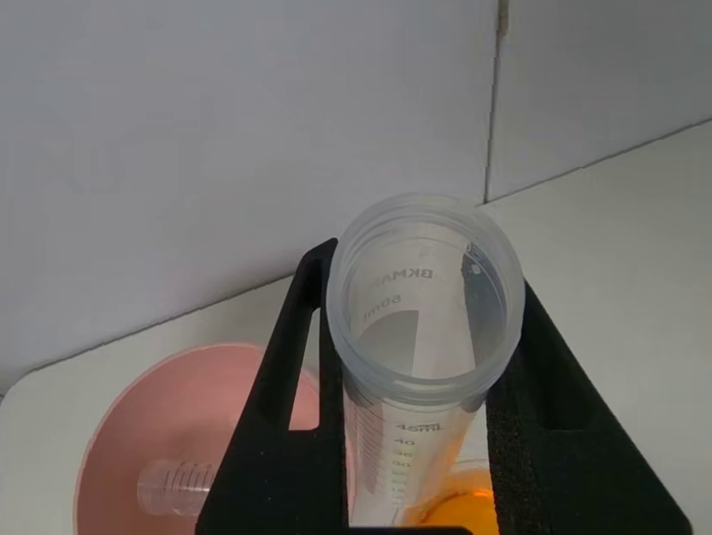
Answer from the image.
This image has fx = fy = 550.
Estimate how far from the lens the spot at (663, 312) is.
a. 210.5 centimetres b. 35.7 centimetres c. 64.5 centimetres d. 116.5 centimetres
b. 35.7 centimetres

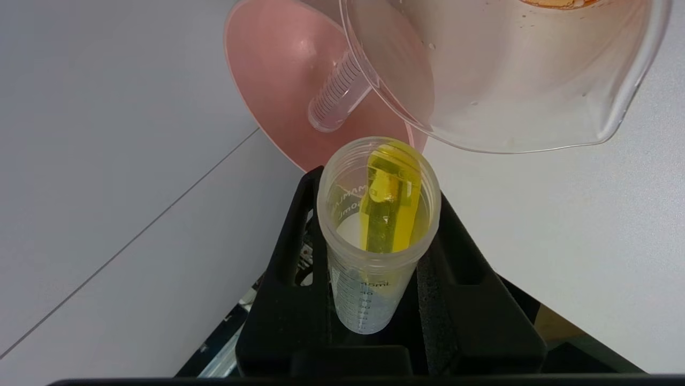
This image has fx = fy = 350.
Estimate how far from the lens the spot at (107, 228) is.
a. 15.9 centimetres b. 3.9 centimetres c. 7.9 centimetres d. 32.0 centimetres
d. 32.0 centimetres

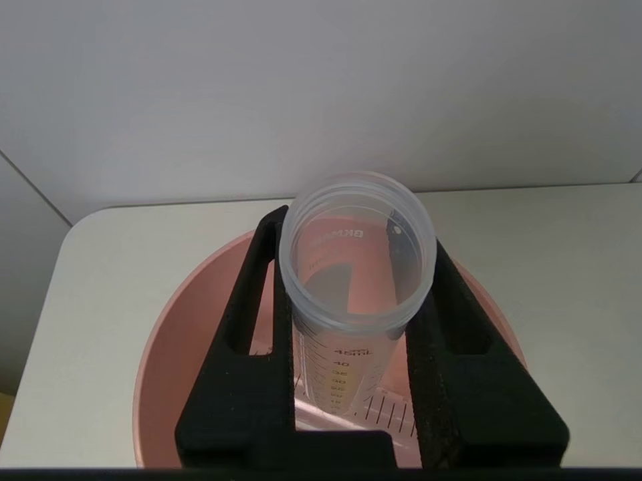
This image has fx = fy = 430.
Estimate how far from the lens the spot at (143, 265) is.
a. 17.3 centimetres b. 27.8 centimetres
b. 27.8 centimetres

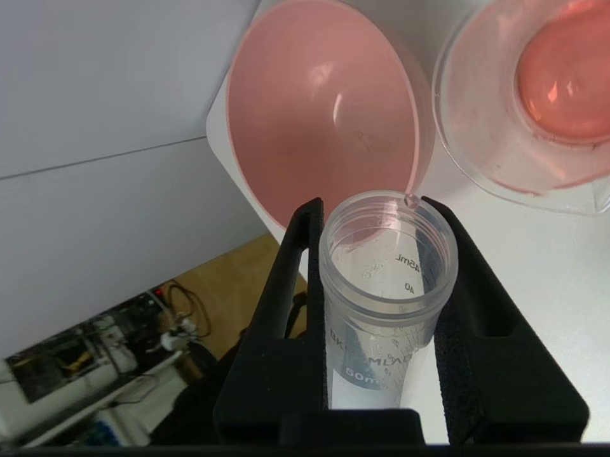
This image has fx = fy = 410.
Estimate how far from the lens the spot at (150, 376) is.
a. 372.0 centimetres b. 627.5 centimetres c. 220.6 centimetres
c. 220.6 centimetres

